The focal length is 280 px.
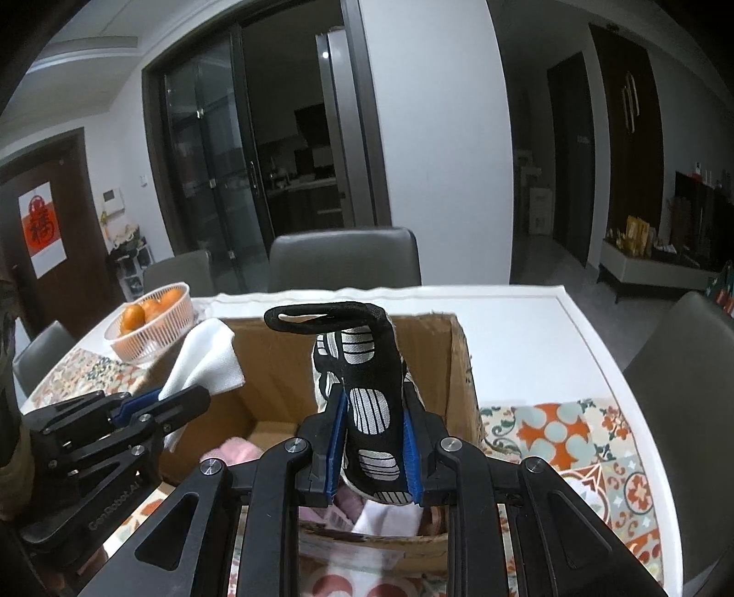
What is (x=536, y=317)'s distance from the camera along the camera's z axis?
16.30 inches

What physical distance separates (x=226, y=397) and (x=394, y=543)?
9.68 inches

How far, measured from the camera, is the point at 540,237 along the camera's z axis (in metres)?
2.844

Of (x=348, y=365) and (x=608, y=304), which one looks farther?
(x=608, y=304)

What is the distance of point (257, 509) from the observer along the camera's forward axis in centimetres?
5.1

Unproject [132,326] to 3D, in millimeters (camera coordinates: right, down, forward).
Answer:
(-541, 22, 474)

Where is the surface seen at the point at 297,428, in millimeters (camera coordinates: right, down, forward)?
(-81, 123, 287)

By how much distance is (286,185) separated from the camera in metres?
3.263

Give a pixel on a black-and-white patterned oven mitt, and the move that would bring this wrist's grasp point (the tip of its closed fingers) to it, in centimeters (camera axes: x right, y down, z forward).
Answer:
(365, 377), offset (-0.3, -1.5, -3.3)

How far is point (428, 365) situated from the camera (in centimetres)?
21.1

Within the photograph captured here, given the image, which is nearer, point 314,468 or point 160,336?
point 314,468

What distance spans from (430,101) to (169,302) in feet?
3.962

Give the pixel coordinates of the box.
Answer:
[459, 368]

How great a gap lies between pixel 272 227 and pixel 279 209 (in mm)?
2012

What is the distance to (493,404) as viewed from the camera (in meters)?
0.290

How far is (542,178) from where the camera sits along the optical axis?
105.11 inches

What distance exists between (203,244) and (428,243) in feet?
4.977

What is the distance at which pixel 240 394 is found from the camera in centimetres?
27.7

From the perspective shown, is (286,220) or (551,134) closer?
(551,134)
